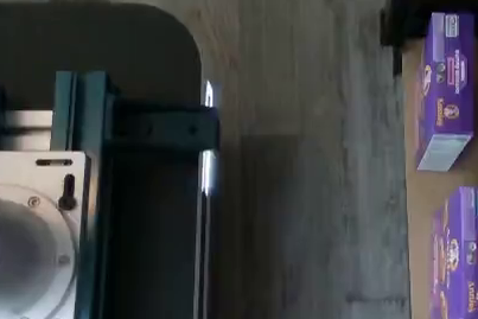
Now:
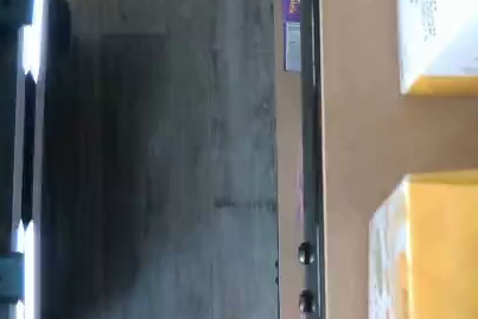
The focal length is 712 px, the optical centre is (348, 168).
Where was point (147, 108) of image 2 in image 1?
[282, 206]
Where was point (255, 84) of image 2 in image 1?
[383, 181]
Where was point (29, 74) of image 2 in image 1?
[203, 190]
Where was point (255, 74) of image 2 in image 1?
[383, 171]
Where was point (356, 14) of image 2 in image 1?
out of view
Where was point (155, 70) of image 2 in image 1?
[290, 169]
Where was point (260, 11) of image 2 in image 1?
[387, 111]
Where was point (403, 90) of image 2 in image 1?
out of view
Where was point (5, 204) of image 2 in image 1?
[186, 317]
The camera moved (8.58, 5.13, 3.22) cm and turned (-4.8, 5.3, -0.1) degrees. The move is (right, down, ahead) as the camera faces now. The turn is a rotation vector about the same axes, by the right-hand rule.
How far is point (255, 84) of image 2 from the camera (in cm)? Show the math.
Match in image 1: (383, 181)
Lens distortion: small
Corrected for the turn = (383, 181) rotated by (4.8, -5.3, 0.1) degrees = (317, 121)
Disparity in x = 317 - 255 = 62 px
Pixels from centre = 317 - 348 = -31 px
Depth = (focal length * move right - pixels from centre * move ahead) / disparity = (712 * 8.58 - (-31) * 3.22) / 62 = (6108.96 - (-99.82)) / 62 = 6208.78 / 62 = 100.1 cm
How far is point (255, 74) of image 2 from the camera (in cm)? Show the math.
Match in image 1: (383, 171)
Lens distortion: small
Corrected for the turn = (383, 171) rotated by (4.8, -5.3, 0.1) degrees = (317, 111)
Disparity in x = 317 - 255 = 62 px
Pixels from centre = 317 - 348 = -31 px
Depth = (focal length * move right - pixels from centre * move ahead) / disparity = (712 * 8.58 - (-31) * 3.22) / 62 = (6108.96 - (-99.82)) / 62 = 6208.78 / 62 = 100.1 cm
